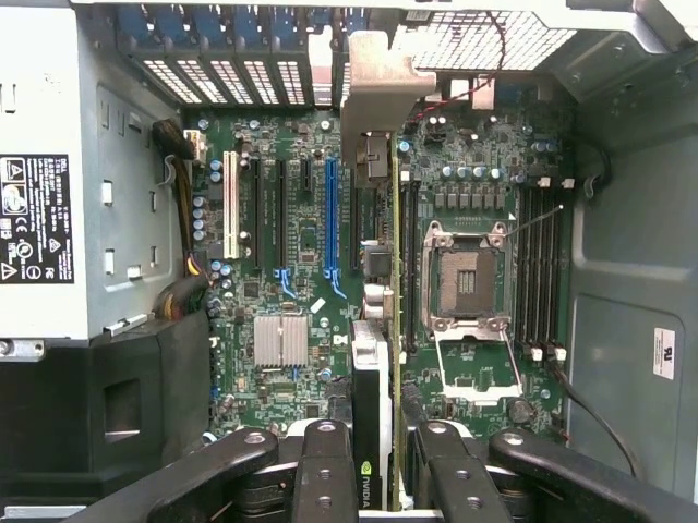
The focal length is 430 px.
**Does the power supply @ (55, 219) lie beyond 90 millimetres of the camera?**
yes

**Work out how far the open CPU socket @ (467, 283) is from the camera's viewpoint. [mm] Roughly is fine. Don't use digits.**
three hundred sixty-six millimetres

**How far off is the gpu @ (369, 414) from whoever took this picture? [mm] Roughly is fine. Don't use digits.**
one hundred twenty-five millimetres

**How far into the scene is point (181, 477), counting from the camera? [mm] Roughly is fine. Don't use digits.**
eighty-three millimetres

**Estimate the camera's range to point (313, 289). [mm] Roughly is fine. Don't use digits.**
three hundred sixty-four millimetres

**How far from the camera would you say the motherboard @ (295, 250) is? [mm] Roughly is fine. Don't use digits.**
three hundred sixty-one millimetres

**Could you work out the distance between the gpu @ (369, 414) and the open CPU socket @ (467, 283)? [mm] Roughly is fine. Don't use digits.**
two hundred sixty-one millimetres

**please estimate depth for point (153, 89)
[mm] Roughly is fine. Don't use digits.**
two hundred ninety-three millimetres

